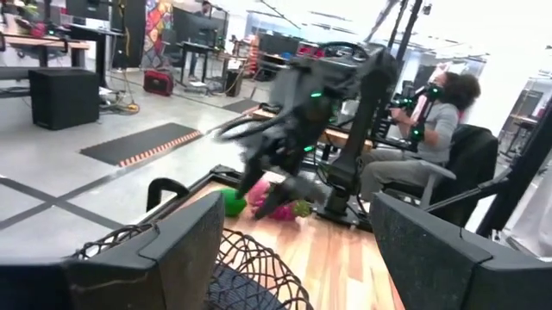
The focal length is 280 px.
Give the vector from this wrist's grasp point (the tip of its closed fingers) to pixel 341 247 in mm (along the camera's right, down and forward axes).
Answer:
(141, 194, 548)

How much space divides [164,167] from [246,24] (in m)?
3.62

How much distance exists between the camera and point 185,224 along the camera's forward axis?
75 millimetres

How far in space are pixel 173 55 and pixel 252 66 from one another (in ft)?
4.85

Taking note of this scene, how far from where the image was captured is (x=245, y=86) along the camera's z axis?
5.66 metres

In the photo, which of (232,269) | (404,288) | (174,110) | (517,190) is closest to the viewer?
(404,288)

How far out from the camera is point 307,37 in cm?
502.4

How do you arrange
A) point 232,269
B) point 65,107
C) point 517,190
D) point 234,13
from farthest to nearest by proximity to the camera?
point 234,13 > point 65,107 > point 517,190 > point 232,269

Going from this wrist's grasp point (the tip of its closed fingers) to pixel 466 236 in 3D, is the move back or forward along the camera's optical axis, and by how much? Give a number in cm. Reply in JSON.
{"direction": "back", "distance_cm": 3.9}

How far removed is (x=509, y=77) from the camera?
4277 millimetres

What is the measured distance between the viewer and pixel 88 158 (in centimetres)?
254.1

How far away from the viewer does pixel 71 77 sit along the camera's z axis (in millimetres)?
2899

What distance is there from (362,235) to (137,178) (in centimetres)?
220.7

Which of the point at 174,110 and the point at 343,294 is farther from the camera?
the point at 174,110

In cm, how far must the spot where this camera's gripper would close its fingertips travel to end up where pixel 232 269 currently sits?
45.7

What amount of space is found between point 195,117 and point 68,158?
82.52 inches

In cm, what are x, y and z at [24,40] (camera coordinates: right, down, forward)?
(-242.9, -112.8, 265.5)

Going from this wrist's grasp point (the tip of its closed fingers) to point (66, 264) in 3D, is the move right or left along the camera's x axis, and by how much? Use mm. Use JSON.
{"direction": "left", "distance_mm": 38}

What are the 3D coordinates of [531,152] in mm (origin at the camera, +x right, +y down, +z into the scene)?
(553, -10, 601)

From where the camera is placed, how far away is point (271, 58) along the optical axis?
17.276 feet

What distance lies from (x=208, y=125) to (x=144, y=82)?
1.94 meters

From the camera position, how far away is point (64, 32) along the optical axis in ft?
11.01

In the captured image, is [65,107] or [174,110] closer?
[65,107]

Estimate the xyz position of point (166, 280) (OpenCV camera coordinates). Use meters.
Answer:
(-0.024, 0.027, 0.061)

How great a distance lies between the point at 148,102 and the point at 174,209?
14.655ft

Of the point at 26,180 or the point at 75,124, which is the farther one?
the point at 75,124

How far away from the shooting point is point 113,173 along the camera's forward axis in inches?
93.95
